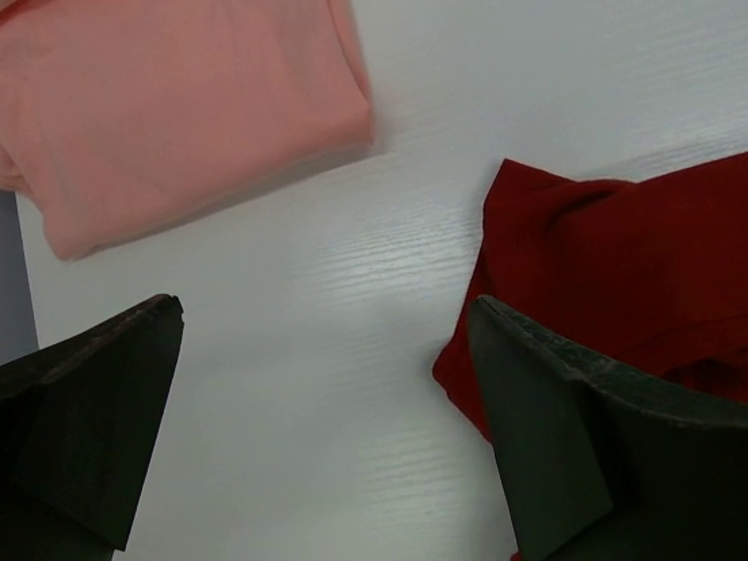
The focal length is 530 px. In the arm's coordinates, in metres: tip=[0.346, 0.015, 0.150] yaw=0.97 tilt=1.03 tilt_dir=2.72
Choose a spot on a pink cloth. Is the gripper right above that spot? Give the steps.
Pink cloth: at (140, 63)
Going straight down, the gripper lands at: (403, 301)
Offset right in the image ≈ -0.131 m
Offset up in the image ≈ 0.127 m
Image right, in the arm's axes = (cos(yaw), sin(yaw)) = (cos(0.97), sin(0.97)) = (0.565, 0.825)
Image up, in the arm's axes = (-sin(yaw), cos(yaw)) = (-0.825, 0.565)
Move = offset right × image right + offset up × image up = -0.131 × (0.565, 0.825) + 0.127 × (-0.825, 0.565) = (-0.179, -0.036) m
Goal = tip + move = (0.346, 0.015) + (-0.179, -0.036) = (0.167, -0.021) m
Length of the move = √((-0.179)² + (-0.036)²) = 0.183 m
Lined up (within 0.02 m)? 0.183 ≥ 0.02, so no
